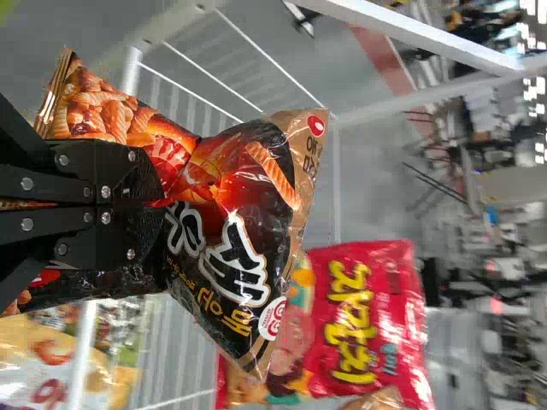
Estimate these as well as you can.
How far away does point x=320, y=340 sit from the point where this was shot?
1) 0.238m 2) 0.345m
2) 0.345m
Point x=512, y=286 and point x=328, y=324: which is further from the camera?
1) point x=512, y=286 2) point x=328, y=324
1) point x=512, y=286
Which has more distance from the camera: point x=343, y=120 or point x=404, y=291?
1) point x=343, y=120 2) point x=404, y=291
1) point x=343, y=120
checking depth order, point x=397, y=20 or point x=386, y=322 nearer the camera?
1) point x=397, y=20 2) point x=386, y=322
1) point x=397, y=20
